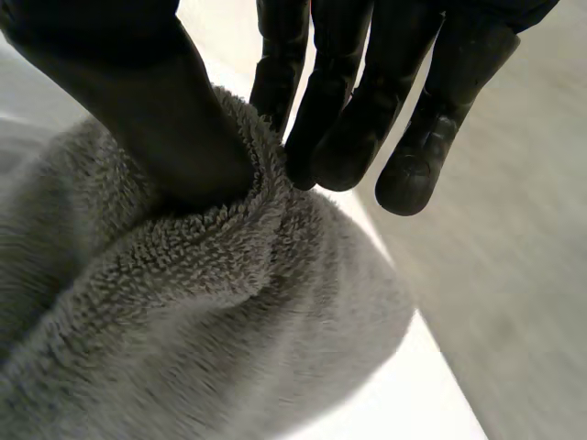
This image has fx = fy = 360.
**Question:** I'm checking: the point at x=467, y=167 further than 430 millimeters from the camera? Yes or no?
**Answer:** yes

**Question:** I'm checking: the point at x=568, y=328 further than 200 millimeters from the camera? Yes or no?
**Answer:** yes

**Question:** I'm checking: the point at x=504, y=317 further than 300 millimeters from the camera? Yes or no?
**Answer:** yes

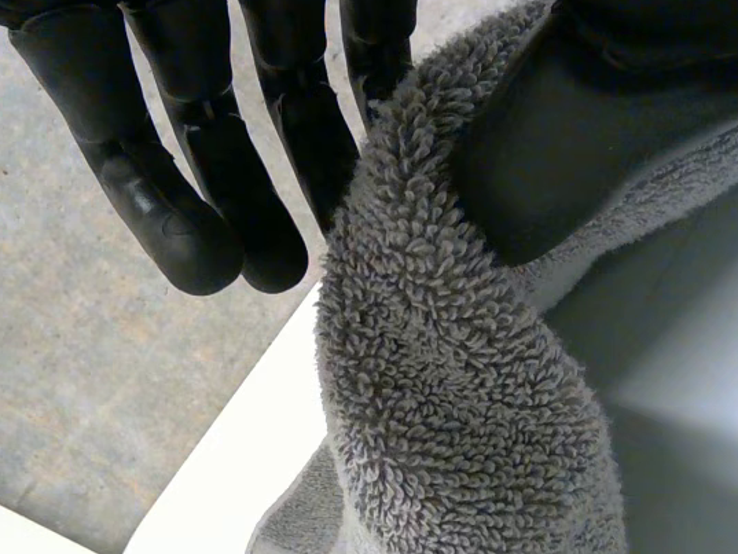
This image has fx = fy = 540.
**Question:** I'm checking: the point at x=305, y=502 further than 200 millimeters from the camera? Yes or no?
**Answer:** yes

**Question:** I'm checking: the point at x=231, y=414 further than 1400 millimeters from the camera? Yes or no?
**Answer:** no

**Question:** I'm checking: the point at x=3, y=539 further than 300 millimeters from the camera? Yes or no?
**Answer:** yes

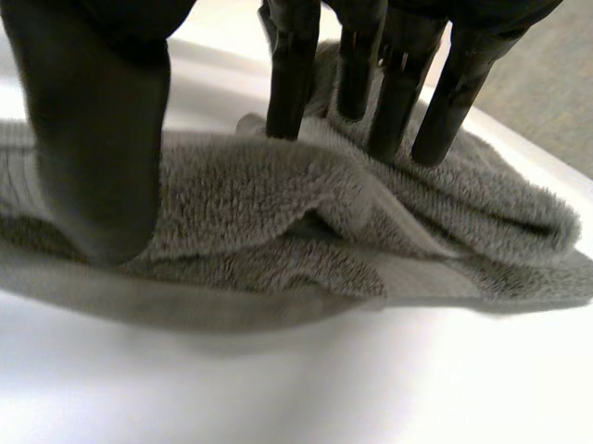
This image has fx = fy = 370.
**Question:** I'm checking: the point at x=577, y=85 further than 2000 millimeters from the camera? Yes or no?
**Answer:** no

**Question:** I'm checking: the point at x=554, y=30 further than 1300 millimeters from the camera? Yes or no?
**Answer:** no

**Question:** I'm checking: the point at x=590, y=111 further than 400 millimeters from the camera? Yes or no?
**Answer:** yes

